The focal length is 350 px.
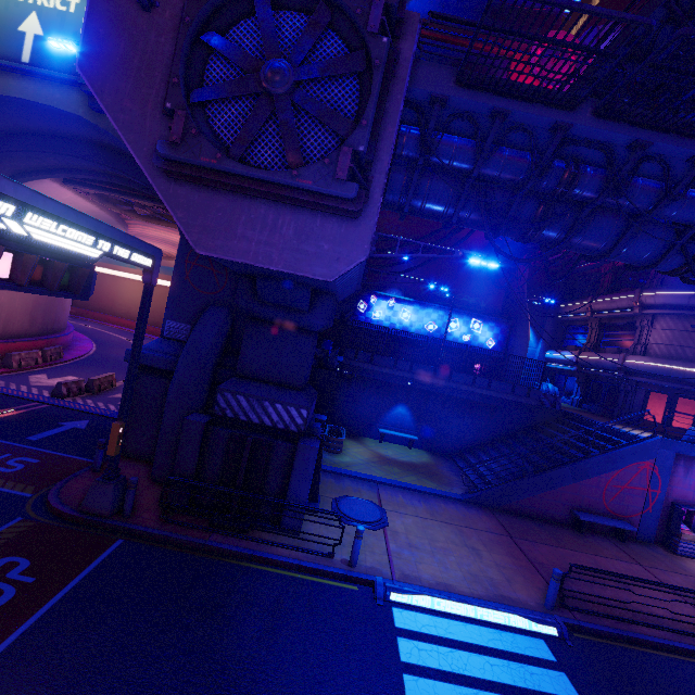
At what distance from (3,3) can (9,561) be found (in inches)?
697

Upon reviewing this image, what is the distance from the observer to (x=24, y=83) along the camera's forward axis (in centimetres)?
1272

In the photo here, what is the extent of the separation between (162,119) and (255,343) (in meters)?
6.01

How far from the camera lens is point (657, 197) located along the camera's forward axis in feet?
30.7

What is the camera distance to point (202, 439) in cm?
1017

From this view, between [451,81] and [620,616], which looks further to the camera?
[620,616]

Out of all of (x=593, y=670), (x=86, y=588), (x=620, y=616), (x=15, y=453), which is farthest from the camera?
(x=15, y=453)

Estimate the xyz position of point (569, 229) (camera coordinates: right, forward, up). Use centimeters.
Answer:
(672, 1051, 356)

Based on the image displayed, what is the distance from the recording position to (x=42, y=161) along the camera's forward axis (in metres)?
16.7

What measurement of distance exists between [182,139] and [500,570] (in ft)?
46.2

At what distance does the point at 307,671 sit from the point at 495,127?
12351mm

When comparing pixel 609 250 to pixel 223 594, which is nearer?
pixel 223 594

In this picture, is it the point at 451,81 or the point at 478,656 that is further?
the point at 451,81

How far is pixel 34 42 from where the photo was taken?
12.0 m

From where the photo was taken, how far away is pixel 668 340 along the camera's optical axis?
75.0ft

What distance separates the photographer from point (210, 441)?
10273mm

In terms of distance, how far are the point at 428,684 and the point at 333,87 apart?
39.7ft

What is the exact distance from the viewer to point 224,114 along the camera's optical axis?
24.0 ft

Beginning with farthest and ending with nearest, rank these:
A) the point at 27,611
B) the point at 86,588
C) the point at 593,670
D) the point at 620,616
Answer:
the point at 620,616
the point at 593,670
the point at 86,588
the point at 27,611

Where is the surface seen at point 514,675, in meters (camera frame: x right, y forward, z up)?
(3.51, 7.32, -6.92)

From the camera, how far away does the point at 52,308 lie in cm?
2648

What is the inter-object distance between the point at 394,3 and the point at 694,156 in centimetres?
791

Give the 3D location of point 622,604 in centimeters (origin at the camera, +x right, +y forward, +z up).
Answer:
(820, 1035, -765)
